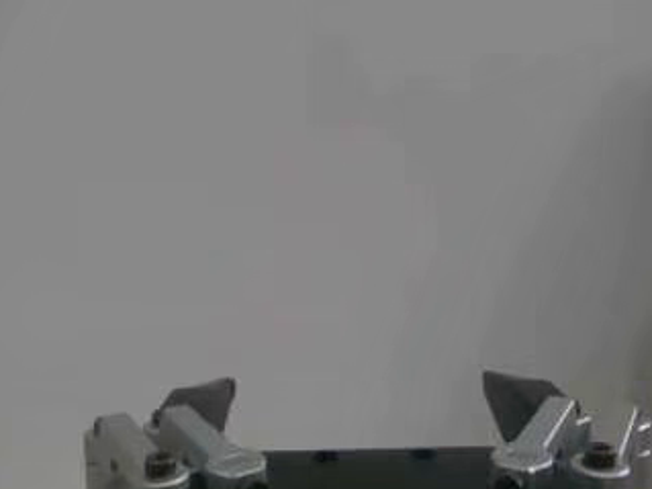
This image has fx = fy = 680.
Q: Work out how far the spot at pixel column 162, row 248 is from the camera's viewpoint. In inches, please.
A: about 21.8 inches
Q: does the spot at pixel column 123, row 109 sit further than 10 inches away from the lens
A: yep
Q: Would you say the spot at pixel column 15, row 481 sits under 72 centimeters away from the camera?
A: yep
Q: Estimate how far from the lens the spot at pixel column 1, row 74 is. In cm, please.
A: about 53.2 centimeters
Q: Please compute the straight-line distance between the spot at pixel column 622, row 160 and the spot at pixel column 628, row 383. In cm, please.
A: about 21.0 centimeters
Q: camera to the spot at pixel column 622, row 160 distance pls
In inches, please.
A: about 25.1 inches
